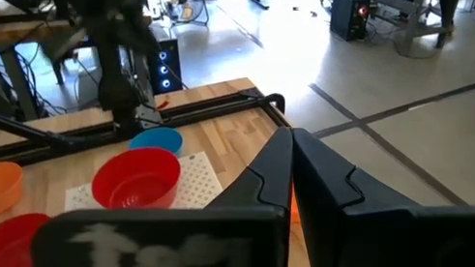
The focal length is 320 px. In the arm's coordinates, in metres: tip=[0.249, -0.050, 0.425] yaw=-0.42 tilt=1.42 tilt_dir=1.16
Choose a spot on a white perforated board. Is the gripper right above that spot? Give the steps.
White perforated board: pixel (199, 188)
Going straight down, the gripper lands: below the image
Error right in the image ≈ -0.123 m
Error up in the image ≈ 0.264 m
Image right, in the arm's axes = (cos(yaw), sin(yaw)) = (cos(-0.42), sin(-0.42)) = (0.913, -0.408)
Image up, in the arm's axes = (-sin(yaw), cos(yaw)) = (0.408, 0.913)
Move = error right × image right + error up × image up = -0.123 × (0.913, -0.408) + 0.264 × (0.408, 0.913) = (-0.005, 0.291) m
Target = tip + move = (0.249, -0.050) + (-0.005, 0.291) = (0.244, 0.241) m
Length of the move = √((-0.005)² + 0.291²) = 0.291 m
Lined up (within 0.02 m)? 0.291 ≥ 0.02, so no
